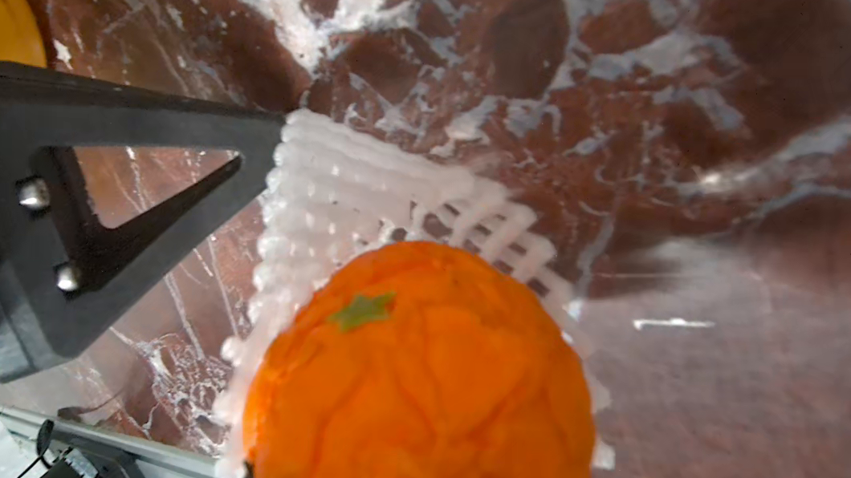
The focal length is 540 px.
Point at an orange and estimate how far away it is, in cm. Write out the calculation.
Location: (420, 423)
Endpoints: (246, 449), (592, 449)
Apparent size = 592 - 246 = 346 px
True size ~ 4.8 cm
Depth = focal length * true size / apparent size = 540 * 4.8 / 346 = 7.5 cm
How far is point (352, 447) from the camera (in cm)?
6.8
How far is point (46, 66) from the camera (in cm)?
23.3
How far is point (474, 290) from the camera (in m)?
0.081
